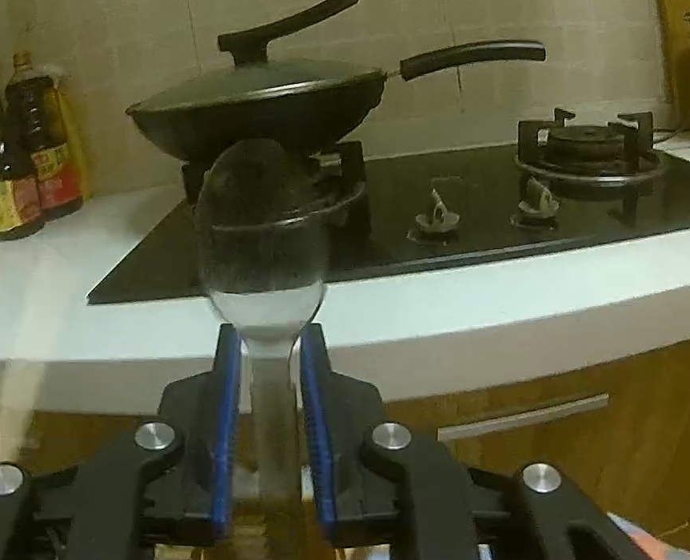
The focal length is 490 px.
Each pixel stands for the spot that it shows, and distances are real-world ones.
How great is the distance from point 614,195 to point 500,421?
0.292m

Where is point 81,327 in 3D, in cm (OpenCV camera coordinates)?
(-21.0, 4.3, 35.5)

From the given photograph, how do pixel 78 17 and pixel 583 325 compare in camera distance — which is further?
pixel 78 17

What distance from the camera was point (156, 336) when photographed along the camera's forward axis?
33.5 cm

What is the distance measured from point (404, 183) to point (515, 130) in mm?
362

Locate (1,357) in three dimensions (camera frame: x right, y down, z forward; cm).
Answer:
(-26.3, 6.9, 31.3)

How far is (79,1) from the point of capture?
2.293 ft

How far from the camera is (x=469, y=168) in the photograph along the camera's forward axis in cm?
63.9

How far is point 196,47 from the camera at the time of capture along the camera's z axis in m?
0.756

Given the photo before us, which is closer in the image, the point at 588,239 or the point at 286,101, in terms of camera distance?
the point at 588,239

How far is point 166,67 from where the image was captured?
30.20 inches

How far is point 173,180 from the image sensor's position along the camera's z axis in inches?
33.50

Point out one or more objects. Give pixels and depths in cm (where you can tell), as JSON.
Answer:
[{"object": "black gas hob", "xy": [475, 217], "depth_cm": 46.4}, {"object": "lidded wok", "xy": [267, 97], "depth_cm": 42.9}, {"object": "metal spoon", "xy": [259, 233]}, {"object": "white counter", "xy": [51, 313], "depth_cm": 38.1}]

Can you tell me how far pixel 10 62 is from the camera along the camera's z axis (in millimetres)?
705

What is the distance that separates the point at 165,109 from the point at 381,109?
0.466 metres

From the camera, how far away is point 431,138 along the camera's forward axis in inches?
33.04

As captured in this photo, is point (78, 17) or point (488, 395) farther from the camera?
point (78, 17)

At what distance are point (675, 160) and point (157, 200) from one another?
0.785 m
